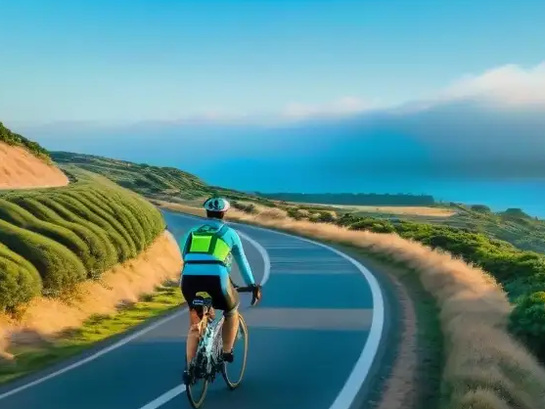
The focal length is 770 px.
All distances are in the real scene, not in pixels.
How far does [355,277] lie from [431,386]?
12804 mm

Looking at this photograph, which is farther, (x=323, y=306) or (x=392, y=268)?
(x=392, y=268)

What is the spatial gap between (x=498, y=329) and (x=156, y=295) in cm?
973

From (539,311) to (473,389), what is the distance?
18.2 ft

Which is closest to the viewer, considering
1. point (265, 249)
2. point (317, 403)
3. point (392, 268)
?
point (317, 403)

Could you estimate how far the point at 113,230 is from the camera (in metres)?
21.8

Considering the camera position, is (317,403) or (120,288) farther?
(120,288)

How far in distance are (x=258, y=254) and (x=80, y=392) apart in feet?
67.3

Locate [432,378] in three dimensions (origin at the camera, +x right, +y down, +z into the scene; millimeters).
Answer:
(2268, 2457, 10798)

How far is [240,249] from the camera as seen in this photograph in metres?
9.37

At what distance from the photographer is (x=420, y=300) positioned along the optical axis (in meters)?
18.4

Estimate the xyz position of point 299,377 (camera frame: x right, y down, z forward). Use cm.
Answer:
(39, 245, 1079)

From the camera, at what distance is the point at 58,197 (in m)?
22.4

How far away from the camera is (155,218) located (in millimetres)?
29509

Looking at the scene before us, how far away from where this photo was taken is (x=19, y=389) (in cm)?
1011

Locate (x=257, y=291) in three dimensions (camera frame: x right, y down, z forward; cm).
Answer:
(-19, 111, 982)

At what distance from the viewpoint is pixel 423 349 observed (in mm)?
12789

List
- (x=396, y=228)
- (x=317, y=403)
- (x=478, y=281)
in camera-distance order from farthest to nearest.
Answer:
(x=396, y=228) > (x=478, y=281) > (x=317, y=403)

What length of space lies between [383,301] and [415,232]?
2047cm

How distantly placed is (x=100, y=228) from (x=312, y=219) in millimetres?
33760

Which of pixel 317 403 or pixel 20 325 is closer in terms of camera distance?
pixel 317 403

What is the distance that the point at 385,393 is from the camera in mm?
9909

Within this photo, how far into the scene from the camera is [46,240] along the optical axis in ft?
55.1
